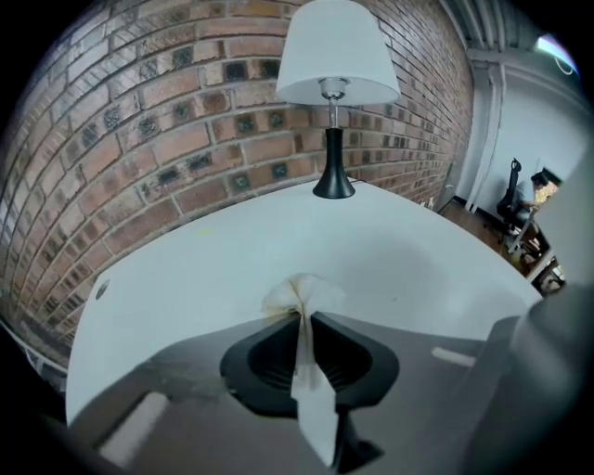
(1) What distance is there between the surface at column 280, row 258 and the surface at column 236, row 232?
(A) 10.2 inches
(B) 6.5 inches
(C) 4.2 inches
(D) 16.0 inches
Solution: (C) 4.2 inches
(2) Depth reading at the surface at column 360, row 206?
(A) 9.9 inches
(B) 7.0 inches
Solution: (A) 9.9 inches
(3) How far into the scene is the surface at column 320, row 228, counting from the camera?
(A) 8.3 inches
(B) 13.1 inches
Solution: (A) 8.3 inches
(4) What distance is the surface at column 208, row 294 from the camera at?
(A) 5.5 inches
(B) 11.4 inches
(C) 2.6 inches
Solution: (A) 5.5 inches
(5) Estimate the real-world distance between the surface at column 208, row 294 and the surface at column 247, row 312.
(A) 1.1 inches
(B) 2.3 inches
Solution: (B) 2.3 inches
(6) How far into the scene is the surface at column 247, row 312, counting from the camera?
(A) 7.6 inches
(B) 4.8 inches
(C) 18.6 inches
(D) 11.9 inches
Solution: (B) 4.8 inches
